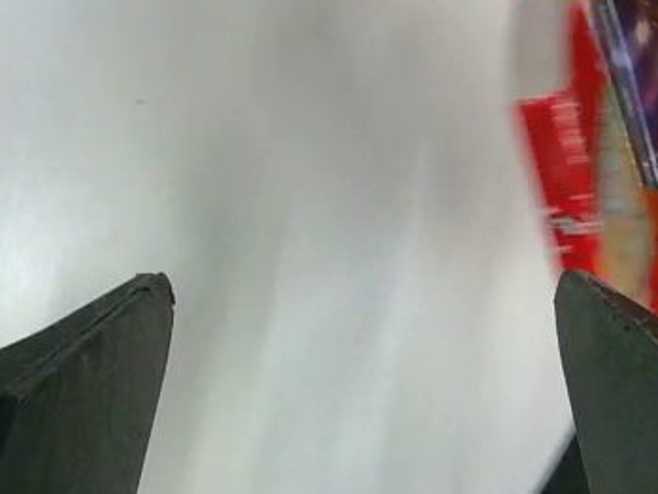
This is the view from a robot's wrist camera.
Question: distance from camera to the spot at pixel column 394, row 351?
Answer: Depth: 20.6 inches.

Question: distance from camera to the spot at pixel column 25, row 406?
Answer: Depth: 3.5 inches.

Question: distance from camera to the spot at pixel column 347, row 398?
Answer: Depth: 19.6 inches.

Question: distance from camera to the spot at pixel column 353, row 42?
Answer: Depth: 17.9 inches.

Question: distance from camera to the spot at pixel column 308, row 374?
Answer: Depth: 18.5 inches.

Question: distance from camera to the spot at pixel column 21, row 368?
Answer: Depth: 3.8 inches.

